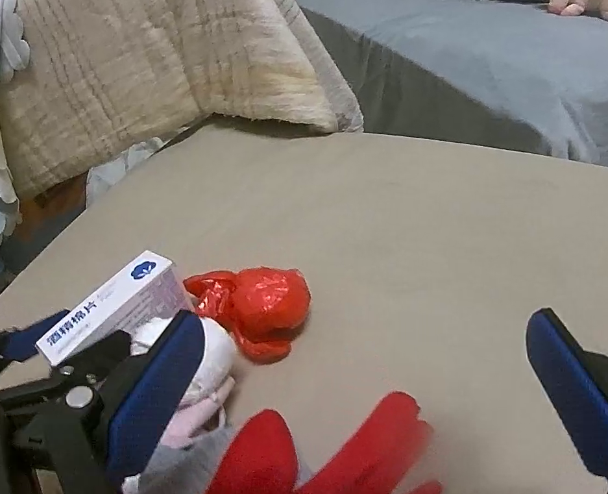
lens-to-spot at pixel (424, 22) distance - 83.2 cm
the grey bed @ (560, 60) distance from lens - 52.8 cm
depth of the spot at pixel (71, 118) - 42.0 cm
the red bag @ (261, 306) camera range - 23.0 cm
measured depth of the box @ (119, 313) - 21.0 cm
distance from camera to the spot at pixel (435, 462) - 16.9 cm
